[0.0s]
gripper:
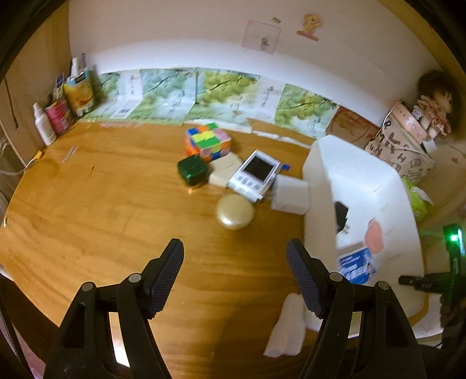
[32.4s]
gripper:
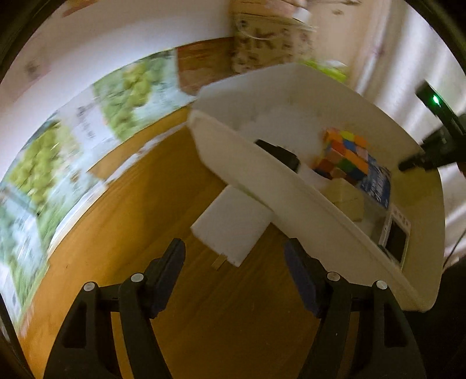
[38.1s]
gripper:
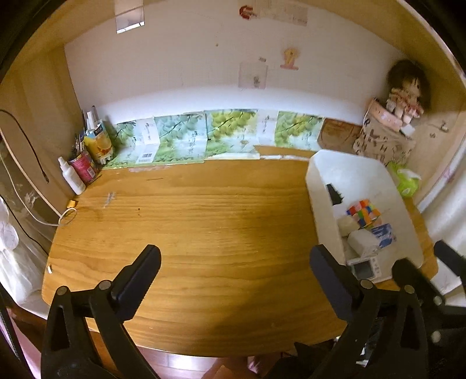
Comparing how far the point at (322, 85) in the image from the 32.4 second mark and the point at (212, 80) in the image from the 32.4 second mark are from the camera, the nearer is the point at (322, 85) in the image from the 32.4 second mark.
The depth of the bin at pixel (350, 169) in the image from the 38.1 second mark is 40.9 cm.
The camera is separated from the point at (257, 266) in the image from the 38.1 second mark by 30.1 cm.
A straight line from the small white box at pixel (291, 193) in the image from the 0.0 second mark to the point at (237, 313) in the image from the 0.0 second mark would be 18.5 cm long.
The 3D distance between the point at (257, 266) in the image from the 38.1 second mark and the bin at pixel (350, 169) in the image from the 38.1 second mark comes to 35.3 cm.
